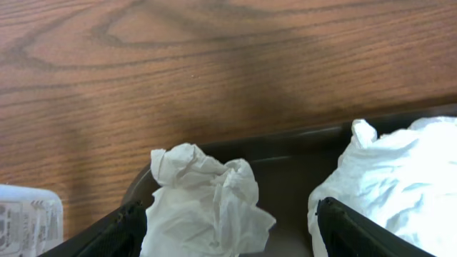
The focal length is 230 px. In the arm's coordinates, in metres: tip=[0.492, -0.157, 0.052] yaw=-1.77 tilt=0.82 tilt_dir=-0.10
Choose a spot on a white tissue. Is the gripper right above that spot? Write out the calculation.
White tissue: at (207, 221)
Going straight down, the gripper lands at: (232, 211)
Error right in the image ≈ -0.013 m
Error up in the image ≈ -0.005 m
Image right, in the arm's axes = (cos(yaw), sin(yaw)) = (cos(-1.77), sin(-1.77)) = (-0.198, -0.980)
Image up, in the arm's axes = (-sin(yaw), cos(yaw)) = (0.980, -0.198)
Move = error right · image right + error up · image up = -0.013 · (-0.198, -0.980) + (-0.005) · (0.980, -0.198) = (-0.002, 0.014) m
Goal = tip + move = (0.492, -0.157) + (-0.002, 0.014) = (0.490, -0.143) m
Distance to move = √((-0.002)² + 0.014²) = 0.014 m
Lined up (within 0.02 m)? 0.014 < 0.02, so yes
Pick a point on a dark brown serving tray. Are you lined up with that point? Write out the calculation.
Dark brown serving tray: at (290, 157)
Going straight down, the gripper lands at: (232, 211)
Error right in the image ≈ 0.037 m
Error up in the image ≈ 0.035 m
Image right, in the arm's axes = (cos(yaw), sin(yaw)) = (cos(-1.77), sin(-1.77)) = (-0.198, -0.980)
Image up, in the arm's axes = (-sin(yaw), cos(yaw)) = (0.980, -0.198)
Move = error right · image right + error up · image up = 0.037 · (-0.198, -0.980) + 0.035 · (0.980, -0.198) = (0.027, -0.043) m
Goal = tip + move = (0.492, -0.157) + (0.027, -0.043) = (0.519, -0.200) m
Distance to move = √(0.027² + (-0.043)²) = 0.051 m
Lined up (within 0.02 m)? 0.051 ≥ 0.02, so no
